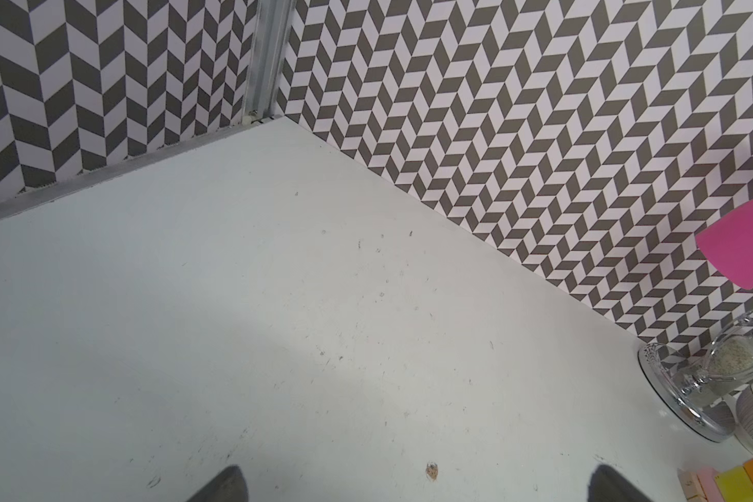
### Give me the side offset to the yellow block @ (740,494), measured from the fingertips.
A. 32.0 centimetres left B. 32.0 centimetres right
B. 32.0 centimetres right

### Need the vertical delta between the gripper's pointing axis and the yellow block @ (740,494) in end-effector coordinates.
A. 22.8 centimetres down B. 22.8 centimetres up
A. 22.8 centimetres down

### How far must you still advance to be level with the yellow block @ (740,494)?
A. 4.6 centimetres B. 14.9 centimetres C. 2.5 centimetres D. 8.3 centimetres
B. 14.9 centimetres

